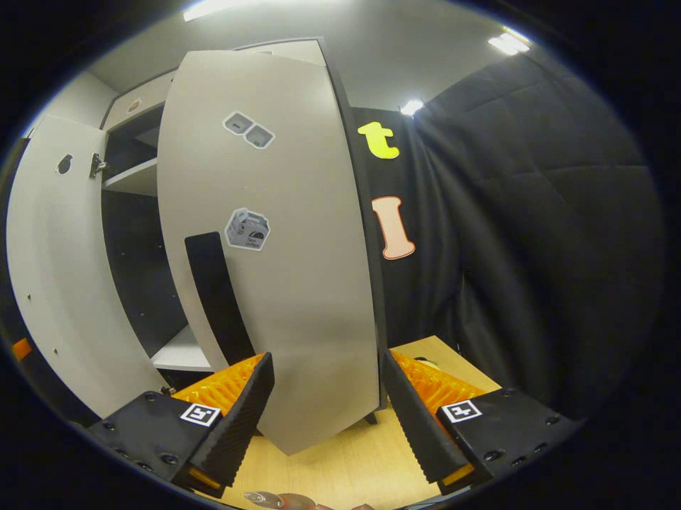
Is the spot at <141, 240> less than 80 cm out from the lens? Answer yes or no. yes
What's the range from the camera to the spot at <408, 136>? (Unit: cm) 110.4 cm
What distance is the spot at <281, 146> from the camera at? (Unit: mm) 234 mm
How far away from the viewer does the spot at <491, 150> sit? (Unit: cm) 67.8 cm
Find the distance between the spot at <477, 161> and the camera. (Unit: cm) 77.4 cm
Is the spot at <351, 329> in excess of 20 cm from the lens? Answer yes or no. yes
